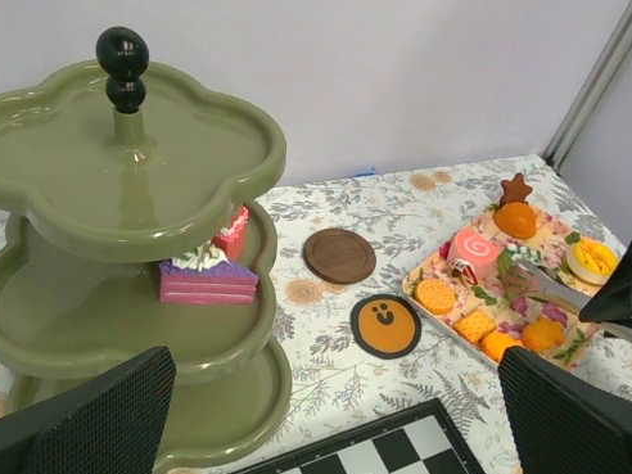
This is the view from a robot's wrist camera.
Prompt: Would lifting the black knob at x=122, y=58 straight up in the picture leave it on the right side of the image?
A. yes B. no
Response: B

Prompt: Which way would a fan aimed from the black knob at x=122, y=58 at the pink cake at x=221, y=284 push the air, left or right as seen by the camera?
A. right B. left
Response: A

